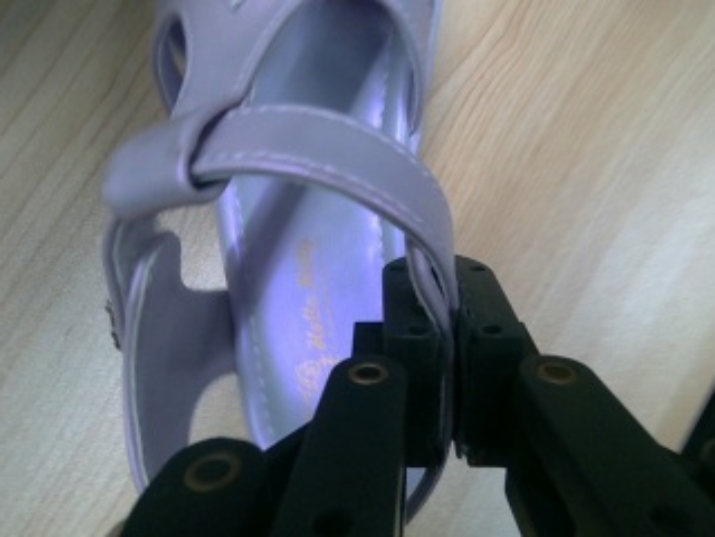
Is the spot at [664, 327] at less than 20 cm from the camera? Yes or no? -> Yes
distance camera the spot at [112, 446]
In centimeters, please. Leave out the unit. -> 14.1
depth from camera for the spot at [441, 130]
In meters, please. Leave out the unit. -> 0.150
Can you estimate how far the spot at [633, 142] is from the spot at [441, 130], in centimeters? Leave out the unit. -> 6.4
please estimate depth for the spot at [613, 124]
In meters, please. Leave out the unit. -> 0.153
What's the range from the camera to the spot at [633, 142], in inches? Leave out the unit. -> 6.0
